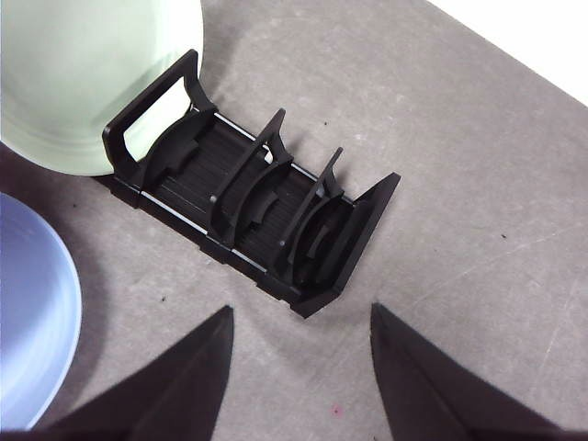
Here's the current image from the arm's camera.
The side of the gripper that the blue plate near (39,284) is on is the left.
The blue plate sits 285 mm from the camera.
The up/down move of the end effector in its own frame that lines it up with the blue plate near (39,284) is 73 mm down.
